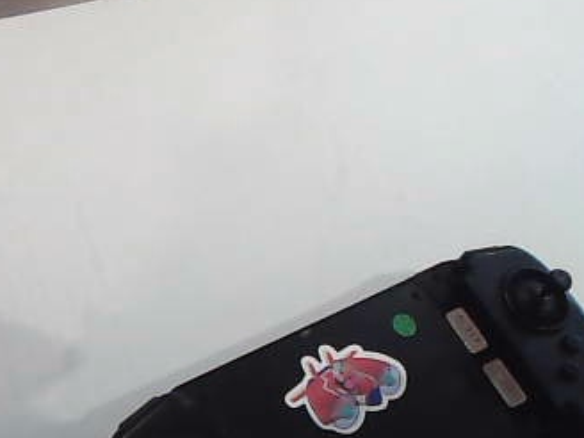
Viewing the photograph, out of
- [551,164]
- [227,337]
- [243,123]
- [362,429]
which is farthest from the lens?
[551,164]

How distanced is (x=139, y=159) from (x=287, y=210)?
2.90 inches

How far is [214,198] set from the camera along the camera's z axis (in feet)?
1.228

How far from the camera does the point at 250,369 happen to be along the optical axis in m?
0.309

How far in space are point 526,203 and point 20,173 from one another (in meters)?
0.260

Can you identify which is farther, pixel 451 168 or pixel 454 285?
pixel 451 168

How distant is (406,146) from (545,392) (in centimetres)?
15.2

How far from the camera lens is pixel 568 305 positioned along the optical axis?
1.147 ft

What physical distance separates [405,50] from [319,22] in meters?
0.052

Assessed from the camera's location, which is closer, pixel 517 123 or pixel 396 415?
pixel 396 415

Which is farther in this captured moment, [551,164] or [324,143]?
[551,164]

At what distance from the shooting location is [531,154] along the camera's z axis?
45.6 centimetres

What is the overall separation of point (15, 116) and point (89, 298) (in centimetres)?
9.1

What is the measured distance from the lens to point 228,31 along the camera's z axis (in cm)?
42.1

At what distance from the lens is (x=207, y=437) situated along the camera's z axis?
0.285m

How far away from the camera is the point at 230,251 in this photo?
36.4 cm

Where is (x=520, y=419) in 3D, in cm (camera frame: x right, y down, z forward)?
(9.2, 8.1, 33.3)

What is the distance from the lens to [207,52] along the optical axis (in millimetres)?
410

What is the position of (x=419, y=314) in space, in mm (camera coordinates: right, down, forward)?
(54, 41, 347)

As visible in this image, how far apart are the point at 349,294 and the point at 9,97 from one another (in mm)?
179

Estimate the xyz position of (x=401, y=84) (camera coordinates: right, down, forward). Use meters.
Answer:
(0.060, -0.074, 0.447)

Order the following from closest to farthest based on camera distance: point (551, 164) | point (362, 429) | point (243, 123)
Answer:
point (362, 429), point (243, 123), point (551, 164)

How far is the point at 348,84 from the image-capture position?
43.4 cm
